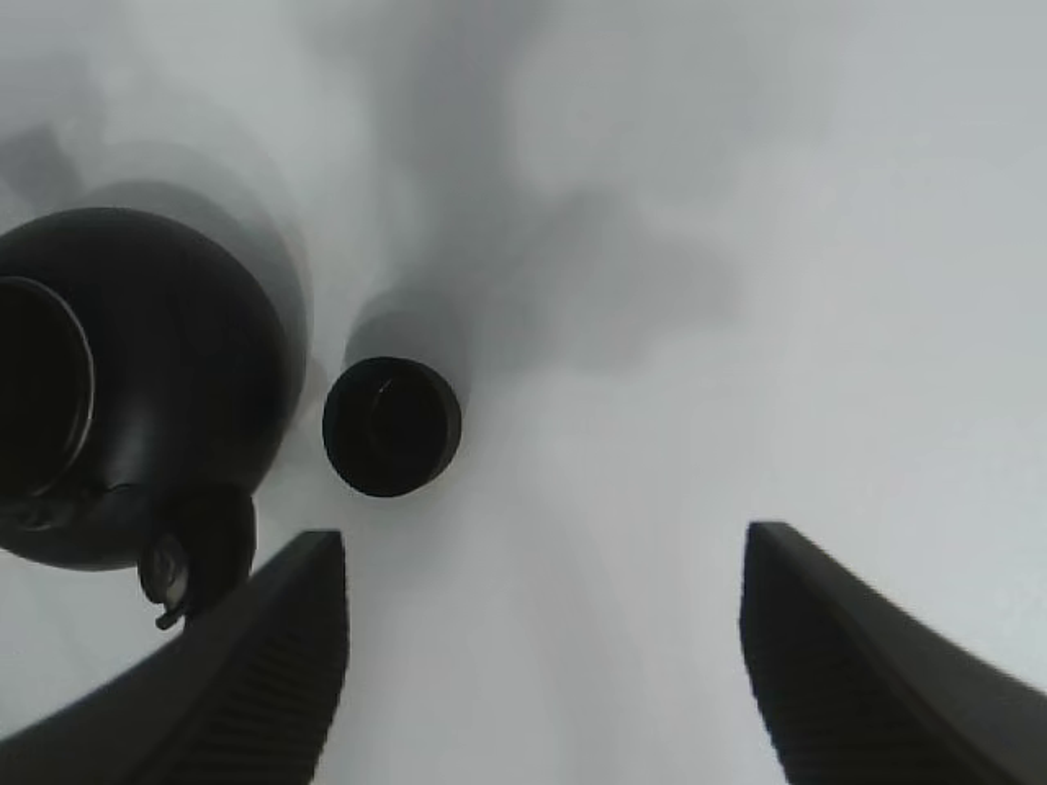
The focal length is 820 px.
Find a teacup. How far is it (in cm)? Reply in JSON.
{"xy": [393, 427], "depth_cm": 31.1}
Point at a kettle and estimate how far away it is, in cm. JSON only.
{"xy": [138, 385], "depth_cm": 26.2}
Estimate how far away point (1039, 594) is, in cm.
25.6
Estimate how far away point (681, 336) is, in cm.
28.9
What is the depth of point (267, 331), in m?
0.309
